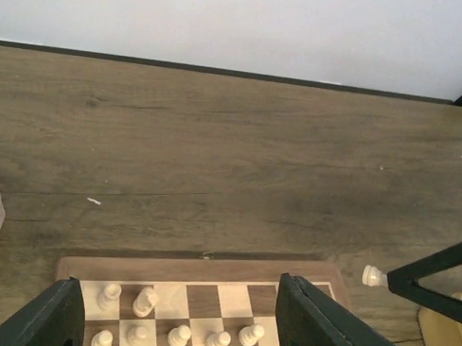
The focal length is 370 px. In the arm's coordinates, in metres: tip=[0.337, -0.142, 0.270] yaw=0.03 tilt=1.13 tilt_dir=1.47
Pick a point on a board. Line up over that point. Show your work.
Board: at (209, 296)
Spot straight below the gripper: below the image
Gap right in the image ≈ 0.092 m
Gap up in the image ≈ 0.088 m
Image right, in the arm's axes = (cos(yaw), sin(yaw)) = (cos(0.03), sin(0.03)) = (1.000, 0.030)
Image up, in the arm's axes = (-sin(yaw), cos(yaw)) = (-0.030, 1.000)
Move = gap right * image right + gap up * image up = 0.092 * (1.000, 0.030) + 0.088 * (-0.030, 1.000) = (0.089, 0.091) m
Target = tip + move = (0.337, -0.142) + (0.089, 0.091) = (0.426, -0.051) m
Distance to move = sqrt(0.089^2 + 0.091^2) = 0.127 m
Already lined up (within 0.02 m)? 0.127 >= 0.02, so no
